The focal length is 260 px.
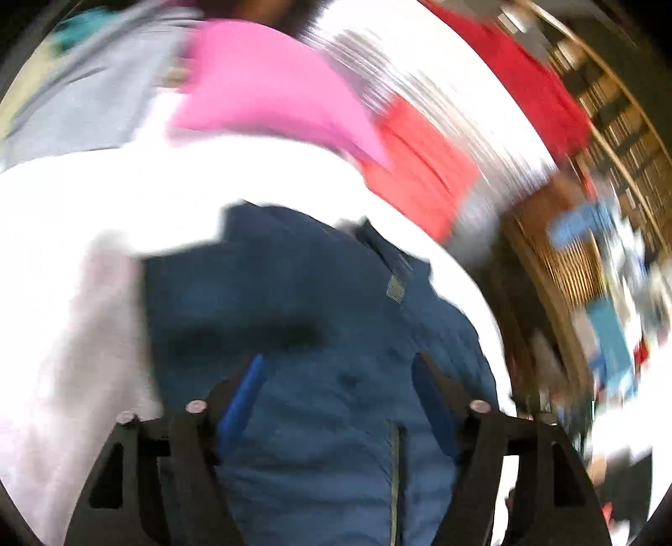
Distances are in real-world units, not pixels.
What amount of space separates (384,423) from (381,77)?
0.873m

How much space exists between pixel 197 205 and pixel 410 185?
58.2 cm

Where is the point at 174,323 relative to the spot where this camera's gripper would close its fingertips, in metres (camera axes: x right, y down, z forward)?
(-0.134, -0.005, 0.053)

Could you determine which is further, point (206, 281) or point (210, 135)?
point (210, 135)

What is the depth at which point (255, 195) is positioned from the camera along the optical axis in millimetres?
356

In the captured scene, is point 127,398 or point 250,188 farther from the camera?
point 250,188

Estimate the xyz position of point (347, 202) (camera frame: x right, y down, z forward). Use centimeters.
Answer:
(2.3, -16.1, 46.9)

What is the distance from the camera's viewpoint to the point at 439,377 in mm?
93

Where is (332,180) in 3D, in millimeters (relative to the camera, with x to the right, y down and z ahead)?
(-6, -190, 431)

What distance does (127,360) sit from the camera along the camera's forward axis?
0.150 metres

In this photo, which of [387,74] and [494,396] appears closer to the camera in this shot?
[494,396]

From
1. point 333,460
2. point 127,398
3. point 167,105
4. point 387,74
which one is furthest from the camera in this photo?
point 387,74

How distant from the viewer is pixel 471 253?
41.25 inches

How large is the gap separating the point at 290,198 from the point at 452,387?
1.219 ft

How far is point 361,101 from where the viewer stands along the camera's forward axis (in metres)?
0.666

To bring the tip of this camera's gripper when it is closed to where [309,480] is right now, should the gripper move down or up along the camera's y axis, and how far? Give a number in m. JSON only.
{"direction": "down", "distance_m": 0.132}

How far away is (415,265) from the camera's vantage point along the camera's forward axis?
15.93 inches

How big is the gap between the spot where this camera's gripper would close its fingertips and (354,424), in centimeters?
15.4

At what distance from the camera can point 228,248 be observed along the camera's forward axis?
24.9 centimetres

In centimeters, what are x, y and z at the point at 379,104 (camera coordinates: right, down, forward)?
(13.8, -58.7, 66.8)

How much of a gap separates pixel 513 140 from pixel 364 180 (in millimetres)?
605

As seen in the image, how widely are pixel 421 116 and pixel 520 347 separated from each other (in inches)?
36.83

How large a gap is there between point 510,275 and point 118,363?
1354 mm

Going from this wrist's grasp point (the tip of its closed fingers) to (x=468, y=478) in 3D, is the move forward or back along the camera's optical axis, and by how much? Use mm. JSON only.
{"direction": "back", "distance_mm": 86}

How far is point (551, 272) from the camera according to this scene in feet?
2.014

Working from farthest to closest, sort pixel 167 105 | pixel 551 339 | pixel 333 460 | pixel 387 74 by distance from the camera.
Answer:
pixel 551 339
pixel 387 74
pixel 167 105
pixel 333 460

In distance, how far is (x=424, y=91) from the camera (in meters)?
0.603
